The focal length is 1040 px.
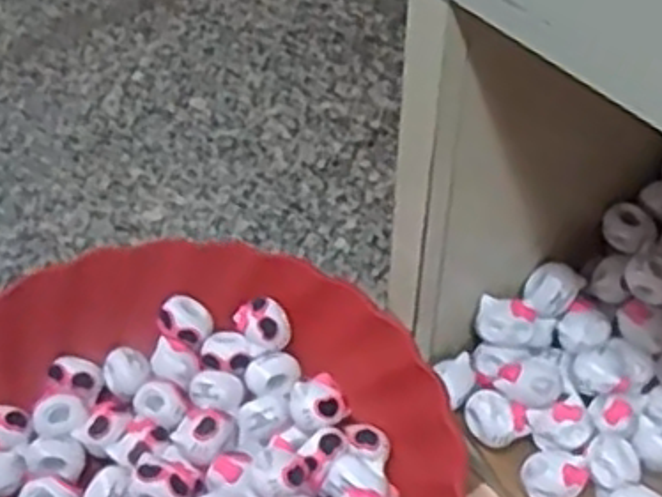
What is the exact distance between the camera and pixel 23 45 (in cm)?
69.1

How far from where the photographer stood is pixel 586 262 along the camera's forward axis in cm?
49.4

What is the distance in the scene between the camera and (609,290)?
0.470 meters

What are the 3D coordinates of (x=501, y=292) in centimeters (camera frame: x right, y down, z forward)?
(7.6, 2.0, 46.7)

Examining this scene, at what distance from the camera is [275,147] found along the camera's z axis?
620 millimetres

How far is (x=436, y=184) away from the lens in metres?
0.387

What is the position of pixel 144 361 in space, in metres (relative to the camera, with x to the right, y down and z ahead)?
(-0.087, 0.053, 0.473)

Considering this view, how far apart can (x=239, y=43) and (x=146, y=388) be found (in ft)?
1.003

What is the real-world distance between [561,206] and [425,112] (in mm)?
122

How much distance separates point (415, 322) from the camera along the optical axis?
1.436 feet

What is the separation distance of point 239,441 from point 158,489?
4.7cm

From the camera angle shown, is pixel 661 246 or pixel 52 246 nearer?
pixel 661 246

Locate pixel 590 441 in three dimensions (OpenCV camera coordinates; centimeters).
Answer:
(10.8, 8.1, 43.2)

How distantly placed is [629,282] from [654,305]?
15 mm

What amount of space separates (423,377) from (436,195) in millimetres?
82

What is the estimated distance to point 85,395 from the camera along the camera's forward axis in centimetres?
46.4

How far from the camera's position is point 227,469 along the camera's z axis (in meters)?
0.414

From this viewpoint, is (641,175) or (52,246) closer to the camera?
(641,175)

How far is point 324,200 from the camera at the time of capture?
0.588 metres

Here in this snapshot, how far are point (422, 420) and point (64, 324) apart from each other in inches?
6.77
